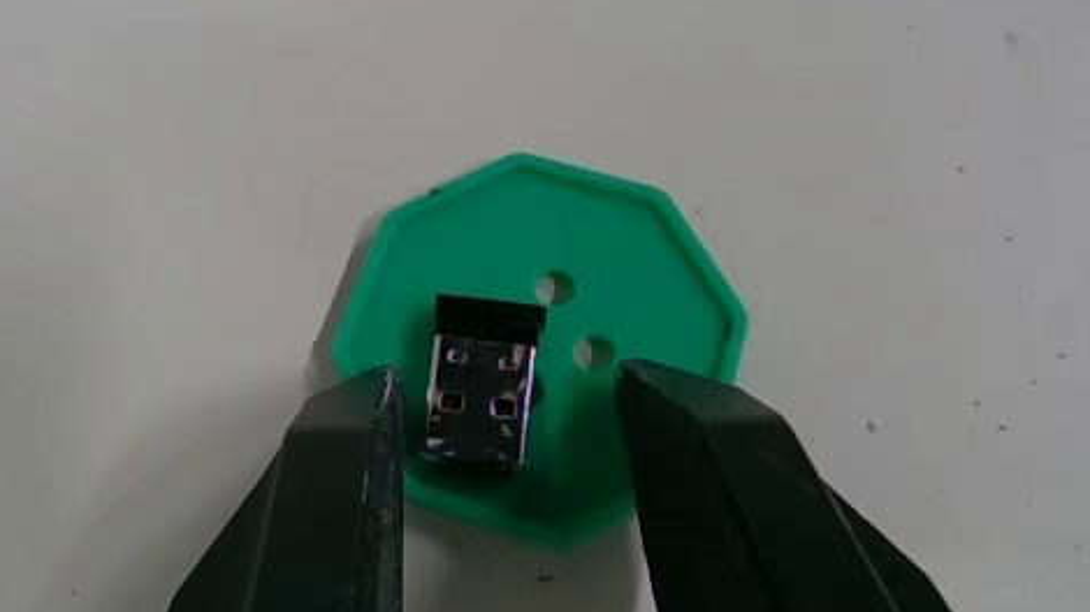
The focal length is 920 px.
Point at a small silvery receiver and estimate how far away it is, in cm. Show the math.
Pixel: (488, 390)
Edge pixels: (469, 467), (491, 299)
Apparent size = √((491 - 469)² + (467 - 299)²) = 169 px
True size ≈ 1.9 cm
Depth = focal length × true size / apparent size = 920 × 1.9 / 169 = 10.3 cm
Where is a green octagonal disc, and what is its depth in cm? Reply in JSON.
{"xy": [539, 346], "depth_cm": 10.6}
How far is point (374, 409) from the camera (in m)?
0.08
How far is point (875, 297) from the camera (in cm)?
10.9
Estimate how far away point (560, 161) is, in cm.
11.7
